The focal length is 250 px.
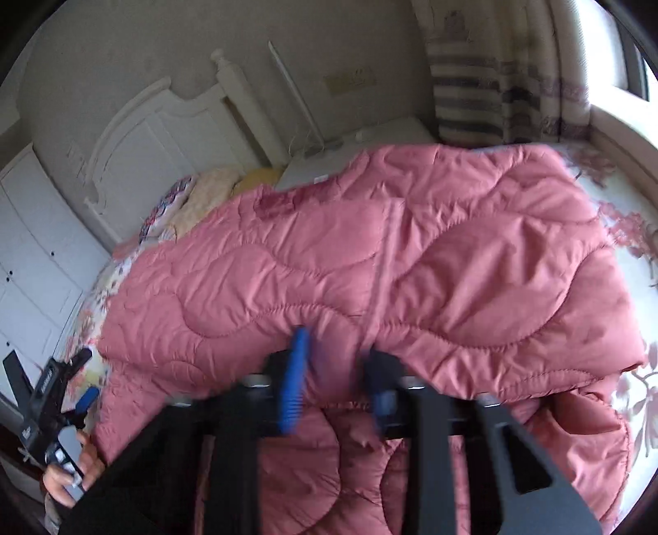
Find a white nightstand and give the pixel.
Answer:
(350,152)

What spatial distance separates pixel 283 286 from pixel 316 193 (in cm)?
17.6

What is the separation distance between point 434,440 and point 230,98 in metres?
1.154

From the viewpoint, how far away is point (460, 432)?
0.210 ft

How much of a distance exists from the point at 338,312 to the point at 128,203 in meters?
1.776

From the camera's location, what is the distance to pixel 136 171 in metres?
1.054

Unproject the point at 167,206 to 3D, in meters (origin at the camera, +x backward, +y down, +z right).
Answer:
(-0.878, -0.278, -0.675)

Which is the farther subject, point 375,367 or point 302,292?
point 302,292

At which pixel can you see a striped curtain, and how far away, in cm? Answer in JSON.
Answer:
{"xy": [472, 90], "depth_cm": 45.2}

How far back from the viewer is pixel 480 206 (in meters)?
0.139

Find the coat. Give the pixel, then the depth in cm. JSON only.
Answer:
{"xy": [329, 255], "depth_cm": 15.7}

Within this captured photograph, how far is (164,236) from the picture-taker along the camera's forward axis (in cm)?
84.1

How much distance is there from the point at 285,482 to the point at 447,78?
2.696ft

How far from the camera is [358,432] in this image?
11.2cm

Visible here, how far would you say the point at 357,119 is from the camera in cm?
88.5

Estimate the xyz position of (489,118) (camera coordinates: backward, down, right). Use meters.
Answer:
(-0.467, -0.399, 0.410)

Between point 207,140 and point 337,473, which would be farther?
point 207,140

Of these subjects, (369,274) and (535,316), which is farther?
(369,274)

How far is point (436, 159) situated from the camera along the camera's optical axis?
214mm

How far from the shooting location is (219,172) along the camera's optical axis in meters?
1.027
